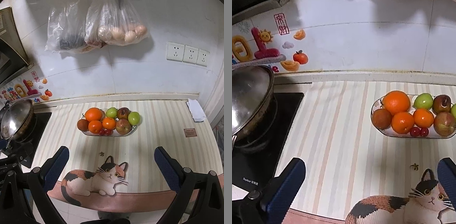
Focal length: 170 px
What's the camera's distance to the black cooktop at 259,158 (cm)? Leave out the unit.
49
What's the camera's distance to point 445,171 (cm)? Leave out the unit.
9
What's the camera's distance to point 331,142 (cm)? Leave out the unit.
49
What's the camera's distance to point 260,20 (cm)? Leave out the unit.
48
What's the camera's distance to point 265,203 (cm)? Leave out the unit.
7
